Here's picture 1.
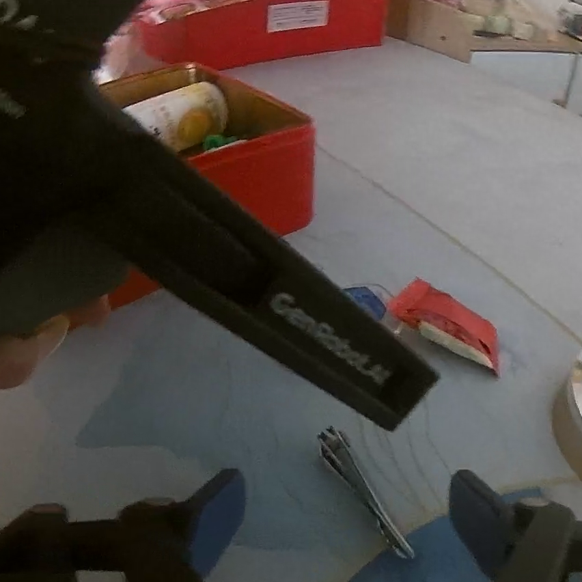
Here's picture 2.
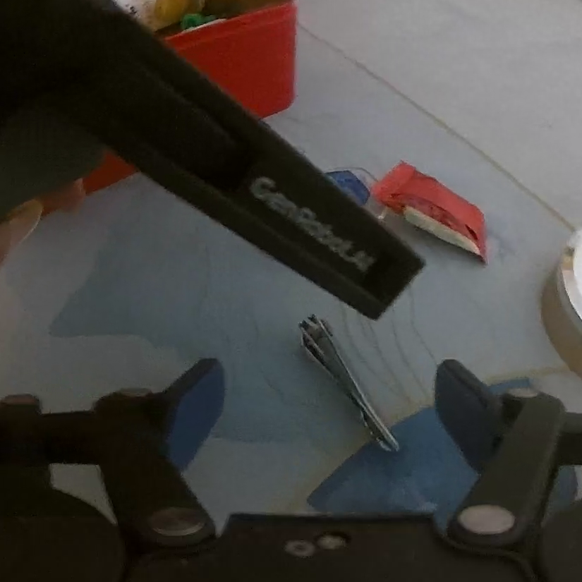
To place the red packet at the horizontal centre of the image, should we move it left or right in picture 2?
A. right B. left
B
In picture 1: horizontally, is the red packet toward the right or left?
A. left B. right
B
